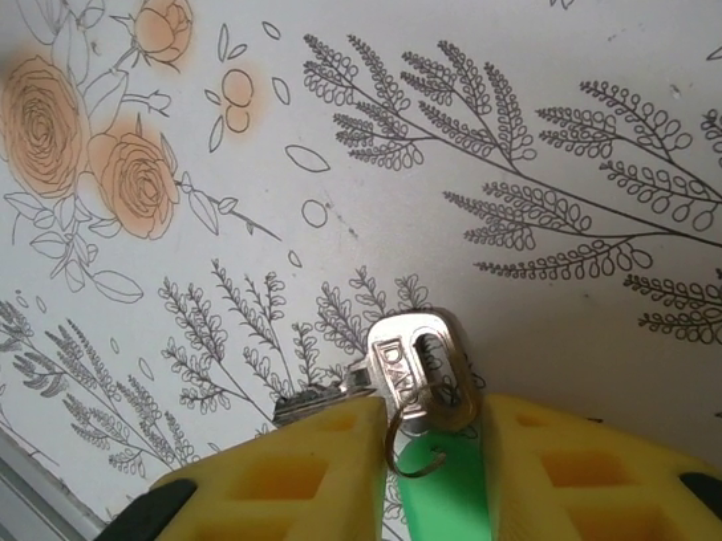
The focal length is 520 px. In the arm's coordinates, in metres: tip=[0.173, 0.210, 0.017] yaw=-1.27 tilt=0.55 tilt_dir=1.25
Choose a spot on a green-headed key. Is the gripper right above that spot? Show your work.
Green-headed key: at (422, 371)
Spot straight below the gripper: (447, 406)
Gap right in the picture ≈ -0.005 m
Gap up in the picture ≈ 0.006 m
Picture right, in the arm's axes = (cos(yaw), sin(yaw)) = (cos(-1.27), sin(-1.27)) = (0.296, -0.955)
Picture up, in the arm's axes = (-sin(yaw), cos(yaw)) = (0.955, 0.296)
Move = gap right × picture right + gap up × picture up = -0.005 × (0.296, -0.955) + 0.006 × (0.955, 0.296) = (0.004, 0.007) m
Goal = tip + move = (0.173, 0.210) + (0.004, 0.007) = (0.177, 0.217) m
Length of the move = √(0.004² + 0.007²) = 0.008 m
Lined up (within 0.02 m)? 0.008 < 0.02, so yes
